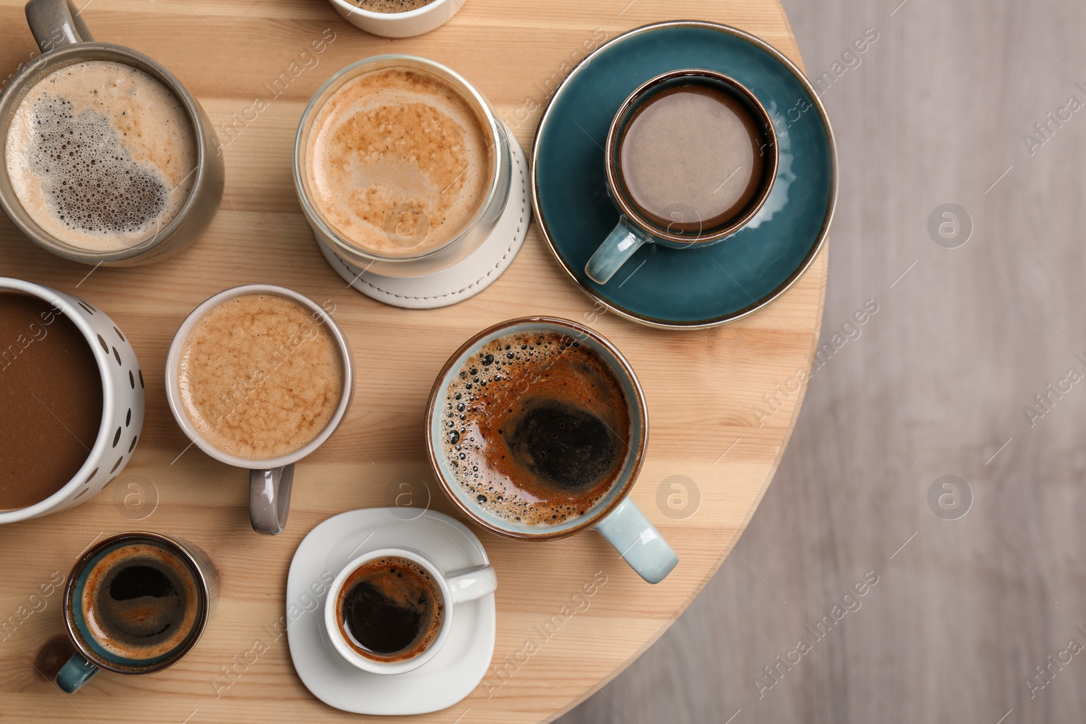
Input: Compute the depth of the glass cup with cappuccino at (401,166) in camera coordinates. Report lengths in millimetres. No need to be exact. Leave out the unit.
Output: 417
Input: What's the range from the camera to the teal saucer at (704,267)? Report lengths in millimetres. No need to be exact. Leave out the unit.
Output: 446
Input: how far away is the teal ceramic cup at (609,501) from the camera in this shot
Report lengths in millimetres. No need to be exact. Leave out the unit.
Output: 407
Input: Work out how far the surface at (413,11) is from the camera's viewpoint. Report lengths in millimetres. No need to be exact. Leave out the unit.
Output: 436
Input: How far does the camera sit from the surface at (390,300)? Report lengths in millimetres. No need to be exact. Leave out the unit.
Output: 452
